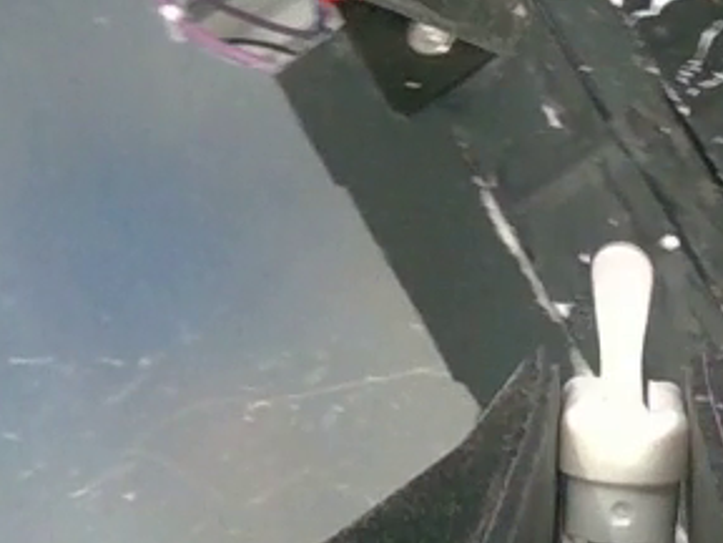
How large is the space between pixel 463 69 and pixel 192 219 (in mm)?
153

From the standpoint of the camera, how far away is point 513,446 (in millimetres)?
110

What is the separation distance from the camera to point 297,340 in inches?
20.64

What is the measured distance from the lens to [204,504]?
54.5 cm

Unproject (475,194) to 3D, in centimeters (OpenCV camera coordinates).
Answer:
(5.1, -3.4, 48.6)

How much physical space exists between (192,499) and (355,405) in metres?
0.10

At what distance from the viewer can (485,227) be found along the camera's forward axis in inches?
19.01

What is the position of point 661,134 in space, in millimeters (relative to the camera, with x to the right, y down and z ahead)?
(126, -58, 446)

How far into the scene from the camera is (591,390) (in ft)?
0.42

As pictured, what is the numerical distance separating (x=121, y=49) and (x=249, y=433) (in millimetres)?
200

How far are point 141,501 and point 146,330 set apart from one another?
81 mm

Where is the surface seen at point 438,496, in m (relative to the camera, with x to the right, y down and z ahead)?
(0.007, 0.019, 0.096)

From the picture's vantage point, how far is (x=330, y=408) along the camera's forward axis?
0.52m

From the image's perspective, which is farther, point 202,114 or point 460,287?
point 202,114

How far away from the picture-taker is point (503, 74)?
0.48m

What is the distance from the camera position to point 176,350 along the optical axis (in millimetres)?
555

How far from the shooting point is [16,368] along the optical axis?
59.9 cm

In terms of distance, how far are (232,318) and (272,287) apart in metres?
0.03

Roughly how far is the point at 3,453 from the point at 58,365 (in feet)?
0.18
